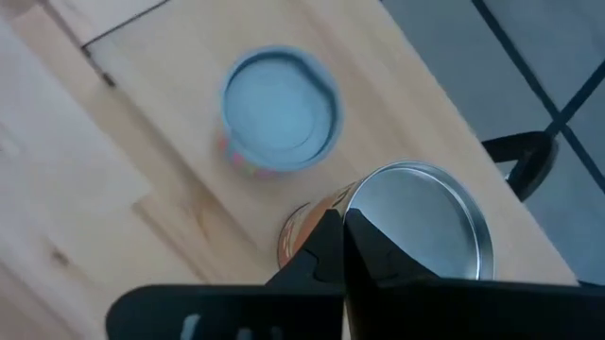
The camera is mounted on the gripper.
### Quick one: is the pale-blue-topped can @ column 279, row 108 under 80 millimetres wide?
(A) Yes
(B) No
A

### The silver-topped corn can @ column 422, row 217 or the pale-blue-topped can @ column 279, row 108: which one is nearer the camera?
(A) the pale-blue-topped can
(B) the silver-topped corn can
B

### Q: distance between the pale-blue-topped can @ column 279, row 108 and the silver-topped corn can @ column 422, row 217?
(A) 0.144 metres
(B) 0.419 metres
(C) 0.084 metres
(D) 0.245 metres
C

